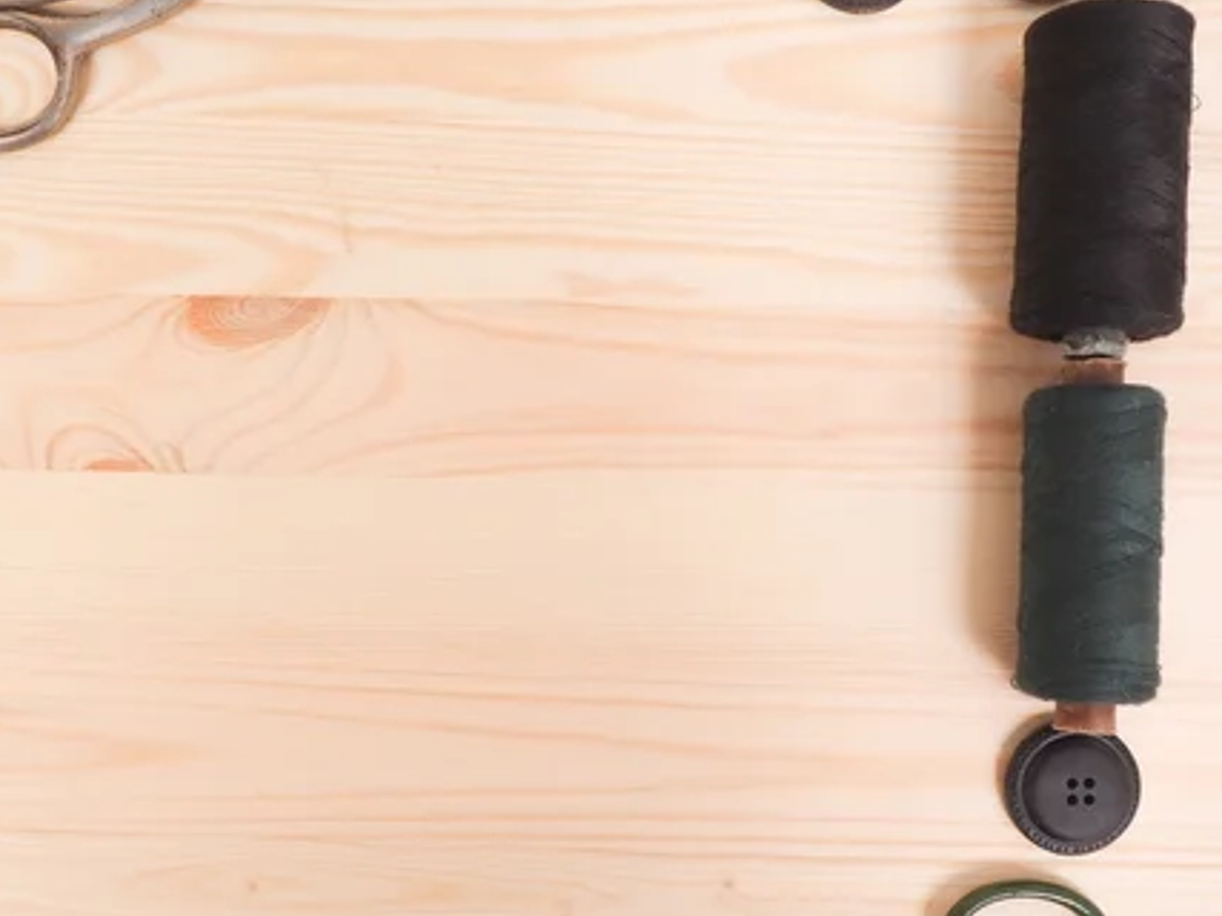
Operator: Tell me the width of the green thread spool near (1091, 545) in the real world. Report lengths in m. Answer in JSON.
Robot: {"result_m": 0.034}
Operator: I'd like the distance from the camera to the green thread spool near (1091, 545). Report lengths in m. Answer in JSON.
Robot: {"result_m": 0.584}
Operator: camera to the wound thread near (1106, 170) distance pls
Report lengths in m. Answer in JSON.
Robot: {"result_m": 0.581}
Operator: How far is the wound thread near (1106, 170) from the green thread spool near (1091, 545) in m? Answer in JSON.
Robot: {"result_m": 0.090}
